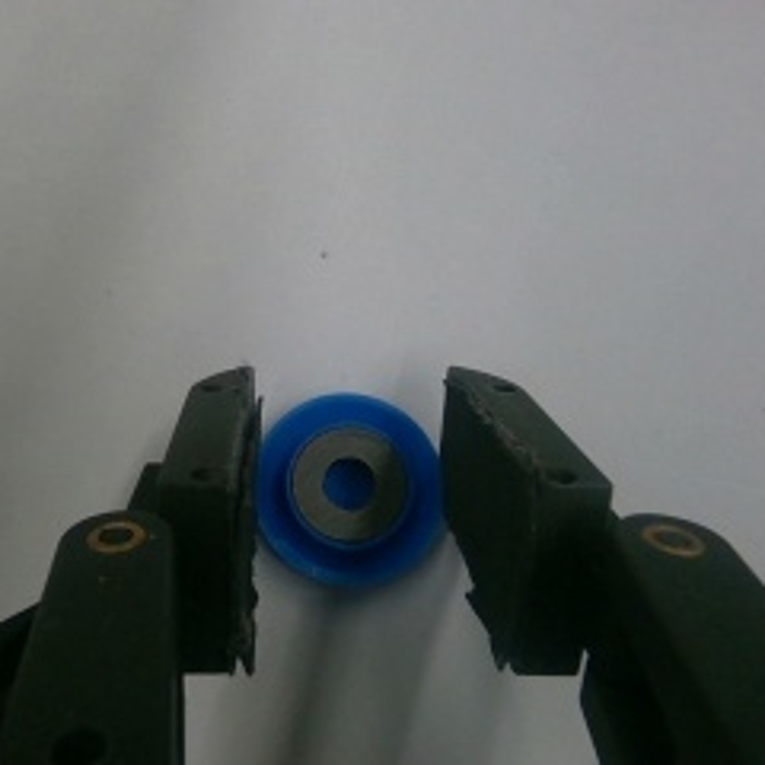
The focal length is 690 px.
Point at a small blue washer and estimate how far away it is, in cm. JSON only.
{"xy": [349, 562], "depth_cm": 10.4}
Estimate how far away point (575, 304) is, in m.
0.126
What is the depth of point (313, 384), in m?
0.120
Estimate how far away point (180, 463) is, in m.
0.076
